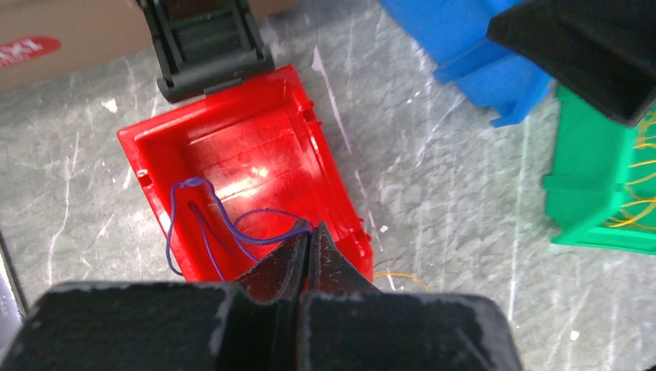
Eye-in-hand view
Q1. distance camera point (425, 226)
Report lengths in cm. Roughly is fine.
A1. The depth is 32 centimeters.

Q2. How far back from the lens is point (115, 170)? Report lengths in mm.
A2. Maybe 277 millimeters.

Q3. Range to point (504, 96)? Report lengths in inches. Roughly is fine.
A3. 11 inches or so.

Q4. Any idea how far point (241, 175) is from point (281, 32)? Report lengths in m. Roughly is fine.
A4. About 0.13 meters, straight-line.

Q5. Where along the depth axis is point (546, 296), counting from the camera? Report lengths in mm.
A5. About 345 millimeters.

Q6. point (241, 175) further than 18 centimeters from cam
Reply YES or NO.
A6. YES.

